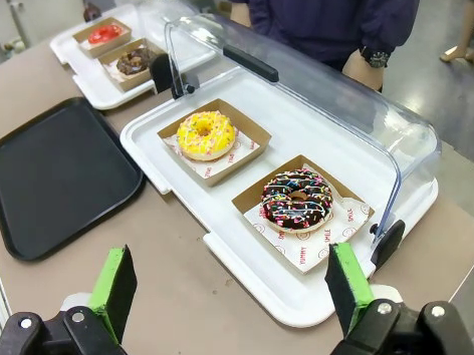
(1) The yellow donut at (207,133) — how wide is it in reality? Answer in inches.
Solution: 3.6 inches.
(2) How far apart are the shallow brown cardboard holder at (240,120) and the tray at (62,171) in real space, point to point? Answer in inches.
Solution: 12.8 inches.
